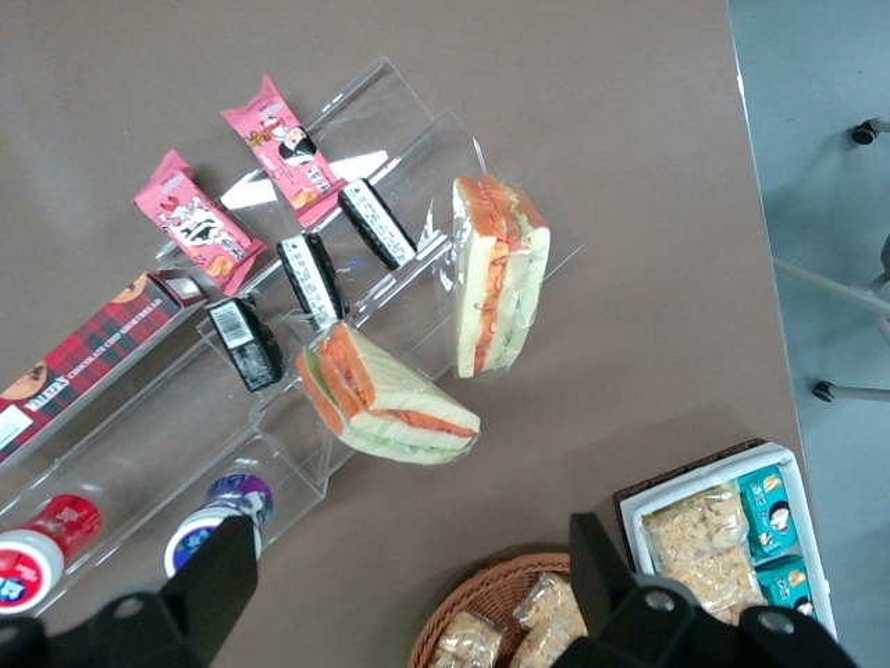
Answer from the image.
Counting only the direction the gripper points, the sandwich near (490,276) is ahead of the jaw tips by 186mm.
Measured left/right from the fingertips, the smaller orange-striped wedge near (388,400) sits 28mm to the left.
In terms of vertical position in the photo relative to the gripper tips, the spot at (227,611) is further down.
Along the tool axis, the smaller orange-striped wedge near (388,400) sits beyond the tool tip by 166mm.
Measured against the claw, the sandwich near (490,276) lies right.
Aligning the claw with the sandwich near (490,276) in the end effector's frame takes 33mm to the right and 66mm up.
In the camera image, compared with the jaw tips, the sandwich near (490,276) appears higher.
